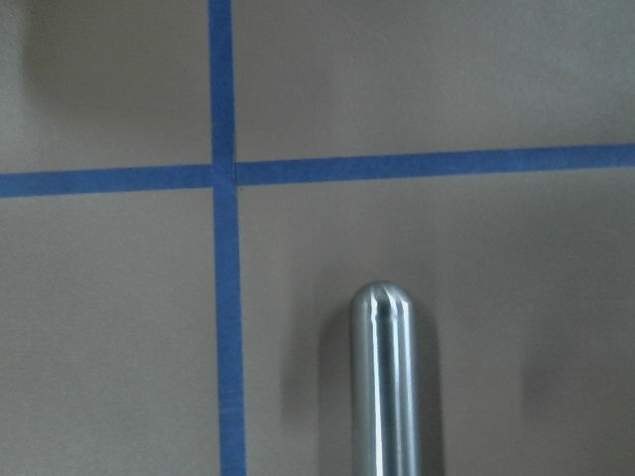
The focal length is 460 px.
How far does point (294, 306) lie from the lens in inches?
7.16

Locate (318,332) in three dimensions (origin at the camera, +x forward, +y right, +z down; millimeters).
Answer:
(181, 0, 36)

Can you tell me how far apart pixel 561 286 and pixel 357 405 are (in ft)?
0.306

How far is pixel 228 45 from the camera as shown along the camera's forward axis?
0.628 ft

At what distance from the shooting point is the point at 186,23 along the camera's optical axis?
0.631 feet

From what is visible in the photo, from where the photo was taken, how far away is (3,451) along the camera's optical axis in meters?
0.177

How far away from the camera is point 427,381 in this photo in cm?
17.9

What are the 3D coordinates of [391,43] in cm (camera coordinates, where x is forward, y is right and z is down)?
(19.2, 3.1, -8.2)

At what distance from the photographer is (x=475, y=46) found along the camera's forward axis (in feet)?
0.630

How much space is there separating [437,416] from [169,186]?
0.139 metres

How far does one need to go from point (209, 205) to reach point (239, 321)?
4.8 cm

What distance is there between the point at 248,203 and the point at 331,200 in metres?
0.034

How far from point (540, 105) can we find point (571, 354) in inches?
3.98

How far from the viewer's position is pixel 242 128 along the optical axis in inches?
7.41

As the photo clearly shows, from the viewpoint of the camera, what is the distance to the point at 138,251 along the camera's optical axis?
0.603ft

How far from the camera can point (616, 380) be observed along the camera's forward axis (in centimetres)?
18.0

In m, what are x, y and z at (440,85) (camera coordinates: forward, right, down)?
(0.190, 0.050, -0.064)

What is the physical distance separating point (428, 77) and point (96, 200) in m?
0.144
